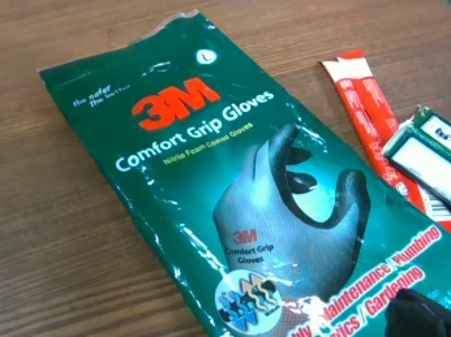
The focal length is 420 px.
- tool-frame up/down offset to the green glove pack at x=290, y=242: down: 5.9cm
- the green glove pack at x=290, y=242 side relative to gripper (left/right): right
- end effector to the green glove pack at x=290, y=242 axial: 10.6cm
